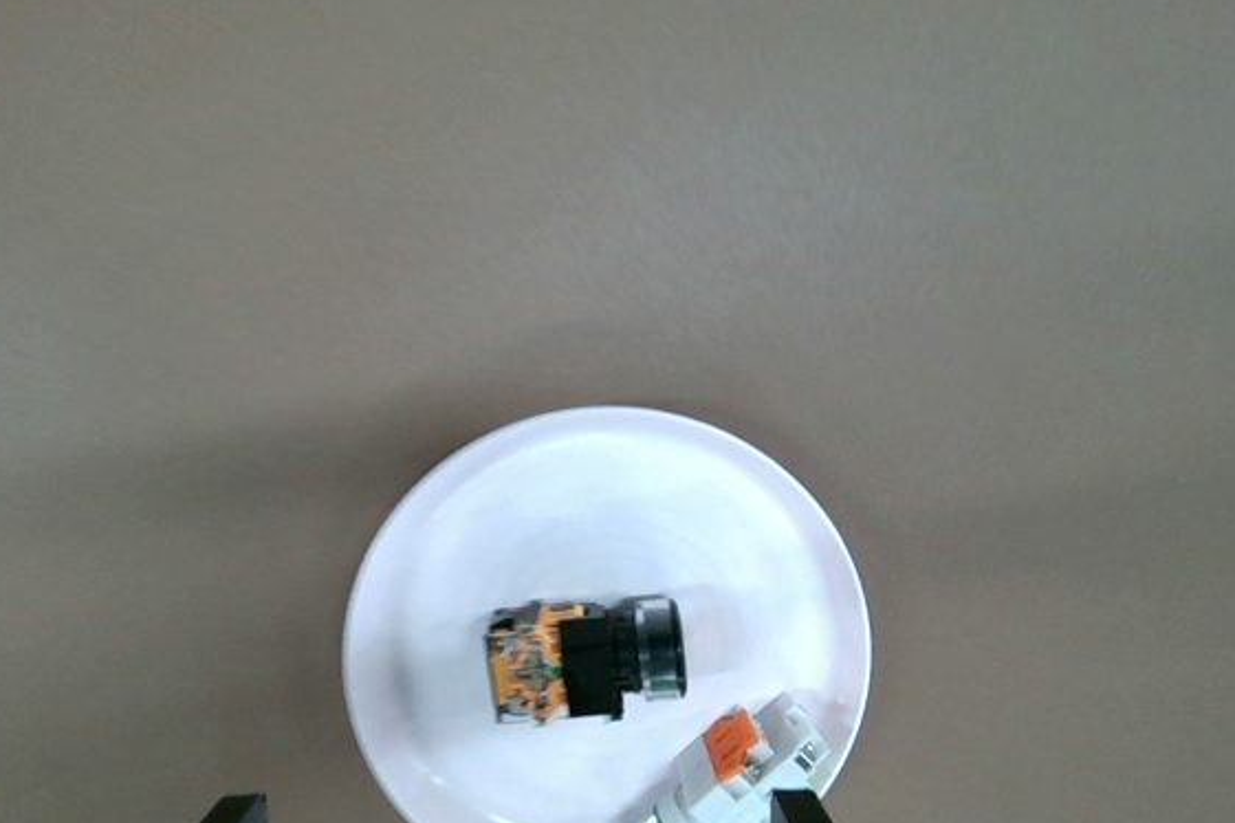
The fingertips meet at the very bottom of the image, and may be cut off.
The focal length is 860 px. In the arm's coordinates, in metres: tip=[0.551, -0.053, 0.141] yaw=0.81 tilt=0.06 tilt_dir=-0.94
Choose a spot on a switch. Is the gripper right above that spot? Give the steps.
Switch: at (582, 659)
Where the gripper would land: (545, 587)
Gap right in the image ≈ 0.013 m
Gap up in the image ≈ -0.018 m
Image right, in the arm's axes = (cos(yaw), sin(yaw)) = (cos(0.81), sin(0.81)) = (0.689, 0.724)
Image up, in the arm's axes = (-sin(yaw), cos(yaw)) = (-0.724, 0.689)
Move = gap right × image right + gap up × image up = 0.013 × (0.689, 0.724) + (-0.018) × (-0.724, 0.689) = (0.022, -0.003) m
Target = tip + move = (0.551, -0.053) + (0.022, -0.003) = (0.573, -0.056) m
Distance to move = √(0.022² + (-0.003)²) = 0.022 m
Lined up (within 0.02 m)? 0.022 ≥ 0.02, so no
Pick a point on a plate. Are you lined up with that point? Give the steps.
Plate: at (529, 518)
Where the gripper would land: (545, 587)
Gap right in the image ≈ -0.005 m
Gap up in the image ≈ 0.026 m
Image right, in the arm's axes = (cos(yaw), sin(yaw)) = (cos(0.81), sin(0.81)) = (0.689, 0.724)
Image up, in the arm's axes = (-sin(yaw), cos(yaw)) = (-0.724, 0.689)
Move = gap right × image right + gap up × image up = -0.005 × (0.689, 0.724) + 0.026 × (-0.724, 0.689) = (-0.022, 0.014) m
Target = tip + move = (0.551, -0.053) + (-0.022, 0.014) = (0.529, -0.039) m
Distance to move = √((-0.022)² + 0.014²) = 0.026 m
Lined up (within 0.02 m)? 0.026 ≥ 0.02, so no
